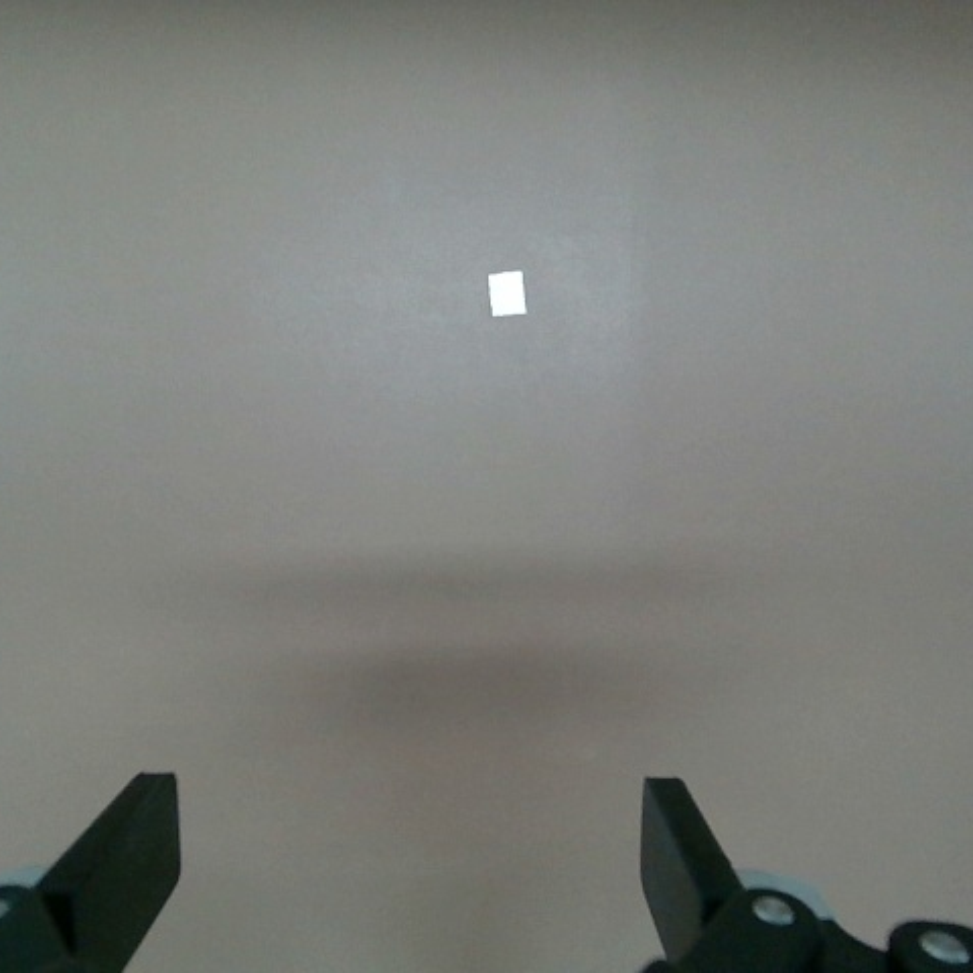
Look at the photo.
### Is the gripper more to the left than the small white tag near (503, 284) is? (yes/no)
yes

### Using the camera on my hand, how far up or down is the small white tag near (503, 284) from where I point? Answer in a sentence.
In the end effector frame, the vertical misalignment between the approach axis and the small white tag near (503, 284) is 0.176 m up.

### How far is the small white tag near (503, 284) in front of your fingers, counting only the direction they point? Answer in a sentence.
For the fingertips to be even with the small white tag near (503, 284), the arm must advance 0.409 m.

